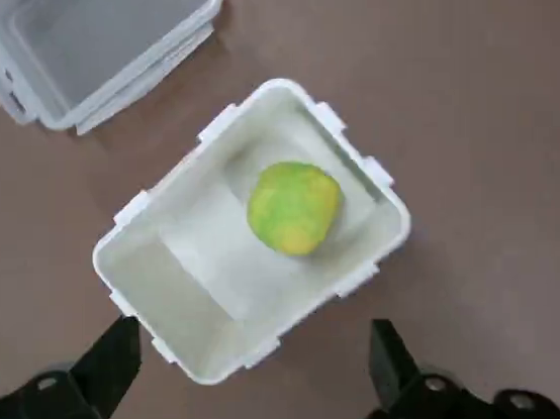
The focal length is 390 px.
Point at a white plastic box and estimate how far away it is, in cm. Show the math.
Position in the image: (192, 159)
Edges: (145, 326), (352, 146)
Apparent span = √((352 − 145)² + (326 − 146)²) = 274 px
Physical span ≈ 21.9 cm
Distance from the camera = focal length × physical span / apparent span = 390 × 21.9 / 274 = 31.2 cm
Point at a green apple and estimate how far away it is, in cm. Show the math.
Position in the image: (294, 207)
Edges: (272, 249), (314, 165)
Apparent span = √((314 − 272)² + (249 − 165)²) = 94 px
Physical span ≈ 8.3 cm
Distance from the camera = focal length × physical span / apparent span = 390 × 8.3 / 94 = 34.4 cm
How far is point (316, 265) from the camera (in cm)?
38.1
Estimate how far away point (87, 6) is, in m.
0.39
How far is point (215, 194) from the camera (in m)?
0.40
